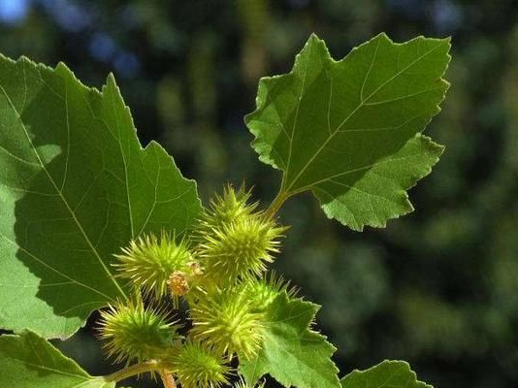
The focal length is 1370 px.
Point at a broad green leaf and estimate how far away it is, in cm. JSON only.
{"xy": [49, 196], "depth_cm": 35.1}
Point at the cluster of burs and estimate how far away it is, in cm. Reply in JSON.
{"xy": [204, 346], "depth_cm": 32.9}
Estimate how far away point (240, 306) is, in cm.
32.8
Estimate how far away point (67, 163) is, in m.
0.351
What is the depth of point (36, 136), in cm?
35.0
